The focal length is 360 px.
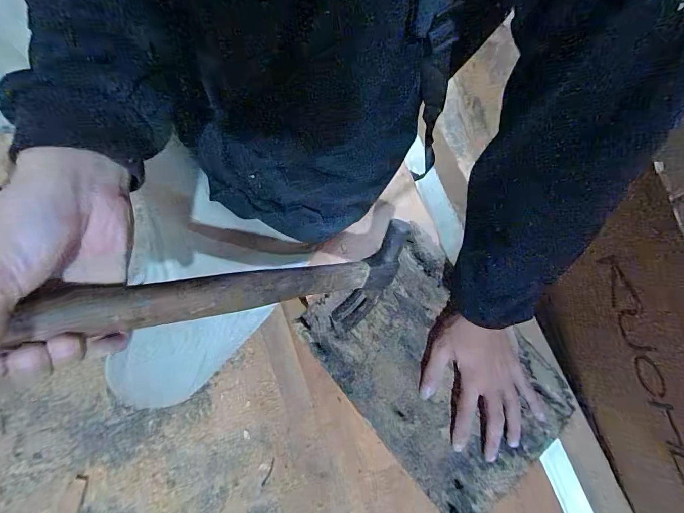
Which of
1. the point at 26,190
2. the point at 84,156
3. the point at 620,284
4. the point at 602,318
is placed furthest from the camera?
the point at 602,318

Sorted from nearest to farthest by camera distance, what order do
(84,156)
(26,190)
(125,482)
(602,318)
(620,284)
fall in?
(26,190)
(84,156)
(620,284)
(602,318)
(125,482)

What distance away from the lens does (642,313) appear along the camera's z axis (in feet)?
1.154

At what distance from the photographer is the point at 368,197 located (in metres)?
0.438

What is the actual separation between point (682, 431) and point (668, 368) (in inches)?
2.62

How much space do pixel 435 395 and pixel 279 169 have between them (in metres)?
0.302

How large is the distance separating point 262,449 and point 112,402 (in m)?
0.288

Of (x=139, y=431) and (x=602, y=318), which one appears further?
(x=139, y=431)

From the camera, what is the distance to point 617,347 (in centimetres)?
40.5

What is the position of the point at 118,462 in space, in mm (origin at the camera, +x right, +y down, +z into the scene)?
(-388, 361, 675)

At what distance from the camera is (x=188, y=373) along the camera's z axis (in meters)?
0.424

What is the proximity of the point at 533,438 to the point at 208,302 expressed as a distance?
0.367 m

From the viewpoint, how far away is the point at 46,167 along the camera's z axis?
20.9cm

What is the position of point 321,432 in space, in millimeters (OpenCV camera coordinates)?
(-27, 251, 522)

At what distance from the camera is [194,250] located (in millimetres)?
406

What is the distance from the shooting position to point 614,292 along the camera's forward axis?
393 millimetres

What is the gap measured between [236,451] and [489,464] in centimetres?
46.1

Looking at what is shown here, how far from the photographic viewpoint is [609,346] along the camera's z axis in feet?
1.365

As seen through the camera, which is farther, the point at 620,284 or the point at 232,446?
the point at 232,446

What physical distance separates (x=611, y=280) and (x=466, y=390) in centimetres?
21.5

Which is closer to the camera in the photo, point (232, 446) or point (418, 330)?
point (418, 330)

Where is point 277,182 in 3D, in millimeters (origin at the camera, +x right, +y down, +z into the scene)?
(-67, -80, 397)

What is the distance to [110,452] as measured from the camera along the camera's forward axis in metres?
0.682
